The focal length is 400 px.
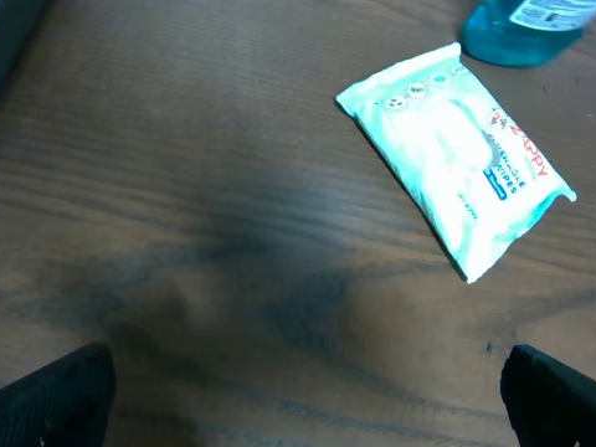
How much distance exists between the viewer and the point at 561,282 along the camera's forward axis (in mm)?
229

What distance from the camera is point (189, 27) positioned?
24.3 cm

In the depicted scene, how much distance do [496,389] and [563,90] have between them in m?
0.231

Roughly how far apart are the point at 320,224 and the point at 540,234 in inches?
5.42

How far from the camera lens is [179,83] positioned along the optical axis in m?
0.226

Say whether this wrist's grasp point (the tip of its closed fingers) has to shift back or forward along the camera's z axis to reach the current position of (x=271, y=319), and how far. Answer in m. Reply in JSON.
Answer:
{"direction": "forward", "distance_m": 0.091}

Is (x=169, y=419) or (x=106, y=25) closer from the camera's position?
(x=169, y=419)

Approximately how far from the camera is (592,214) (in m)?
0.255

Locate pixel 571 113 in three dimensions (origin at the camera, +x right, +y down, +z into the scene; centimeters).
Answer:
(20.0, -8.0, 28.7)

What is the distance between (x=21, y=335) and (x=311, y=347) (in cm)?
12.0

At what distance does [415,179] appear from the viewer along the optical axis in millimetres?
212

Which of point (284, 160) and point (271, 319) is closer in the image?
point (271, 319)

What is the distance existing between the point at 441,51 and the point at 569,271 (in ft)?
0.499

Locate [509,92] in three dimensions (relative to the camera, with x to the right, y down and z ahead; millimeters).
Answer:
(150, -93, 282)

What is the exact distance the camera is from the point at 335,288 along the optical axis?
0.199m

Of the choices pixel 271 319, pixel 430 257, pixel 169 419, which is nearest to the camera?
pixel 169 419

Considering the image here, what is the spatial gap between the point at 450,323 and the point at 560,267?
86mm

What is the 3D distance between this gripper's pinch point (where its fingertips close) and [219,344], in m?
0.092

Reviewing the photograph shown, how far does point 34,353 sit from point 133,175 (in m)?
0.088

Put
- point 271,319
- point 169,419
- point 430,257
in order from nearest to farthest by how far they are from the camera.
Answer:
point 169,419 < point 271,319 < point 430,257

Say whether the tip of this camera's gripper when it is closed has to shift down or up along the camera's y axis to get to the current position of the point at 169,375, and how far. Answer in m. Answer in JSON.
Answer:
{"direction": "down", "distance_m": 0.030}

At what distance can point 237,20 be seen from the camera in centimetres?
25.4

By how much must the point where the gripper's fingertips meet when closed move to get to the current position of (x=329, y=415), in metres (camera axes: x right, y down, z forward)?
(0.013, 0.050, 0.081)

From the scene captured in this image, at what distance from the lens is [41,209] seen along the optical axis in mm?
184

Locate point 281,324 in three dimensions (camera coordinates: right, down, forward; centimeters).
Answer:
(-0.8, 4.7, 18.7)

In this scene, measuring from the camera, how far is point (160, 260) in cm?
18.7
